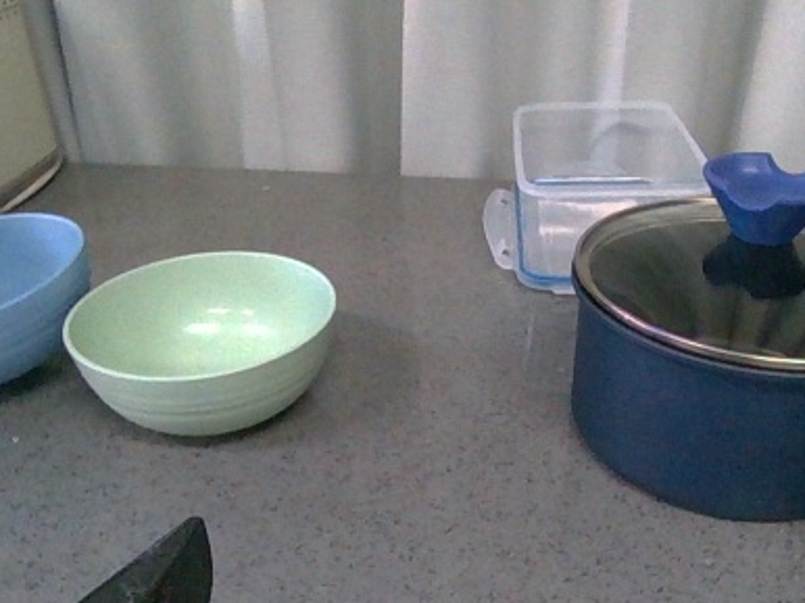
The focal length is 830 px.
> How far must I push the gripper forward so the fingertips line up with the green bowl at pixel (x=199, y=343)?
Approx. 34.5 cm.
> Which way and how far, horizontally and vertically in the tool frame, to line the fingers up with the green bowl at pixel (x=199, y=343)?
You'd move 16.7 cm to the left and 16.6 cm down.
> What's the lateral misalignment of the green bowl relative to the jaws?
From here, 16.7 cm to the left.
